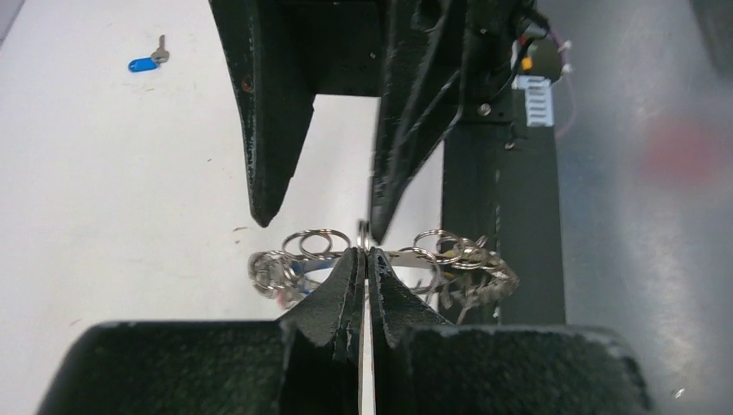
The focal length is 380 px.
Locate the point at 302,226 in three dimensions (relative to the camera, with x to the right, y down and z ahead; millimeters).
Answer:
(-80, 18, 434)

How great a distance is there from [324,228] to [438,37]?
318 mm

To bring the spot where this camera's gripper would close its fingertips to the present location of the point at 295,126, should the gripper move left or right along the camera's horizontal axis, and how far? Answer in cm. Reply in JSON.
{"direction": "left", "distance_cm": 3.3}

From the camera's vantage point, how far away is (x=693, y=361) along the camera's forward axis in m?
0.351

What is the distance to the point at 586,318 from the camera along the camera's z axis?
0.372 meters

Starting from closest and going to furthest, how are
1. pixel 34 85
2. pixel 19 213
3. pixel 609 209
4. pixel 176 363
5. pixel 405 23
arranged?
pixel 176 363 < pixel 405 23 < pixel 609 209 < pixel 19 213 < pixel 34 85

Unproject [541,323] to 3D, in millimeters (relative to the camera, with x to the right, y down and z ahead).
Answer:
(171, 113, 375)

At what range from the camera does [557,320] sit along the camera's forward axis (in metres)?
0.374

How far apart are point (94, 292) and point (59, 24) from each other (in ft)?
1.501

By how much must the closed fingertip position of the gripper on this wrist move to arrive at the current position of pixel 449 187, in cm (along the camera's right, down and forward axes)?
(9.2, -4.5, 28.2)

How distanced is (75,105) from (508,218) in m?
0.607

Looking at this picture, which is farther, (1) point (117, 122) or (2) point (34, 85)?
(2) point (34, 85)

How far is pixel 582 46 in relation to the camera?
480mm

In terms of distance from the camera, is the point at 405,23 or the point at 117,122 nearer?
the point at 405,23

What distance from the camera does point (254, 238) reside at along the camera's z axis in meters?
0.435

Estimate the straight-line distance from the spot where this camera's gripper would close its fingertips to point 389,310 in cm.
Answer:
6.6

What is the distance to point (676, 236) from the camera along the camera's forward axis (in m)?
0.390

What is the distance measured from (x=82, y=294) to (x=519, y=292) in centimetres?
49.3

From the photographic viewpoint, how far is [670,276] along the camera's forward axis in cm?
37.8

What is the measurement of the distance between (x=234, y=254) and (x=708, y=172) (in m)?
0.538

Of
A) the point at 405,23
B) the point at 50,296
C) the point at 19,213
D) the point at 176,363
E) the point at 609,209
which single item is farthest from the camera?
the point at 19,213

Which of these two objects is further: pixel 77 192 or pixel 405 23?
pixel 77 192

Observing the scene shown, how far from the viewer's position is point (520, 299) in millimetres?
384

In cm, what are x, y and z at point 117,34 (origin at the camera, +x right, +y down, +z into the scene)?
(-39.0, -27.2, 57.0)

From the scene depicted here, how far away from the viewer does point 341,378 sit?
54 mm

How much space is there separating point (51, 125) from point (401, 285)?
2.093 ft

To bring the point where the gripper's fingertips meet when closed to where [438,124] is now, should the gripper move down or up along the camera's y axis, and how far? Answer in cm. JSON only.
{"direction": "up", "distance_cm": 5.5}
